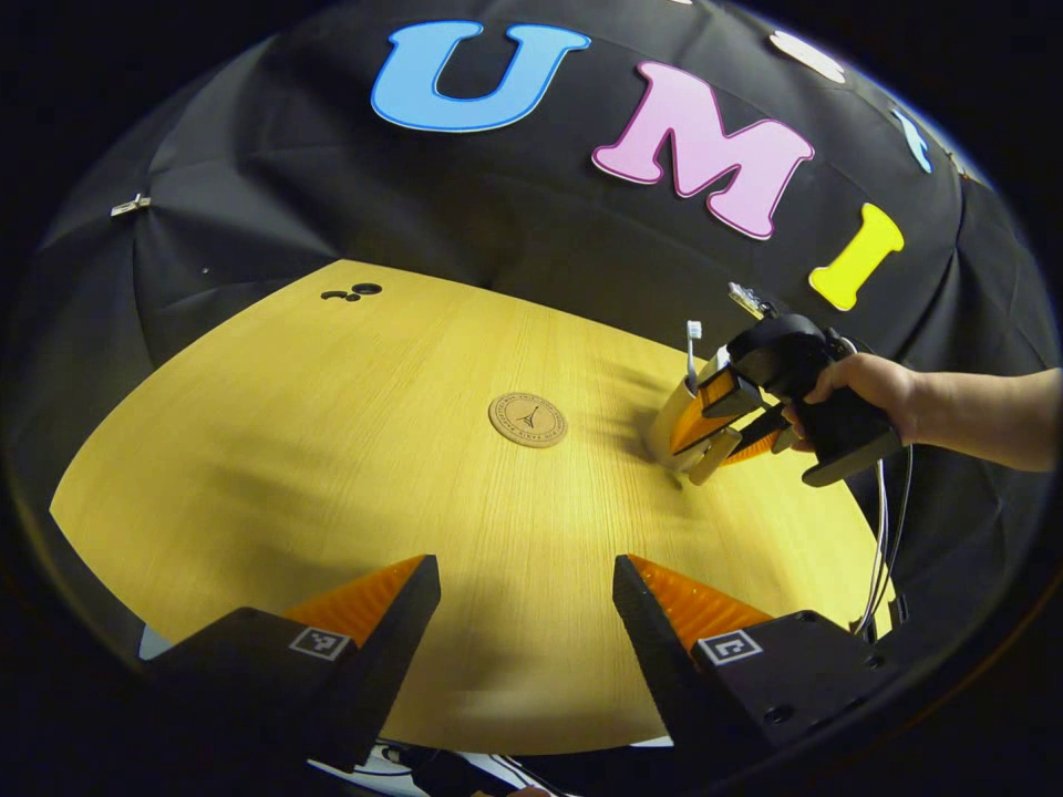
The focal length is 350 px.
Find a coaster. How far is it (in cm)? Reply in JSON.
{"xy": [527, 420], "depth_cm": 38.3}
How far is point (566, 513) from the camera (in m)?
0.299
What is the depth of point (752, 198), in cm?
42.3
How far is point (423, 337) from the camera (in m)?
0.454
